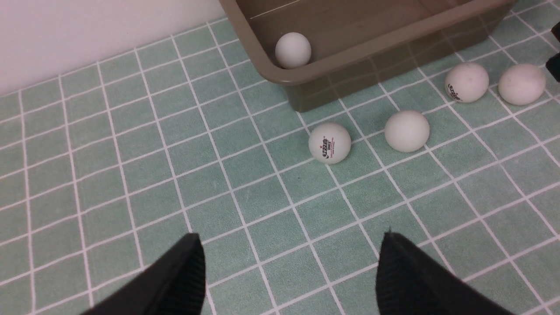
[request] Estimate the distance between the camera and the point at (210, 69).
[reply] 18.8 in
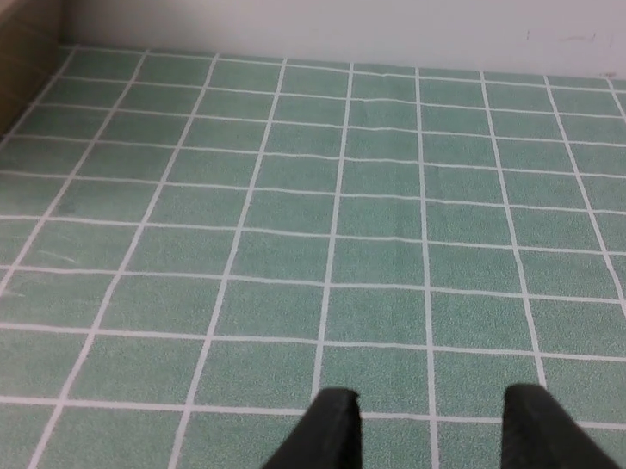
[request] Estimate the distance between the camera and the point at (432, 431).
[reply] 12.0 in
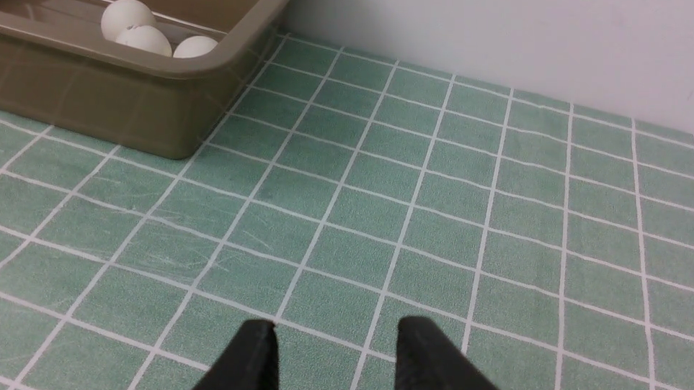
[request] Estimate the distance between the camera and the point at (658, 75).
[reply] 20.4 in
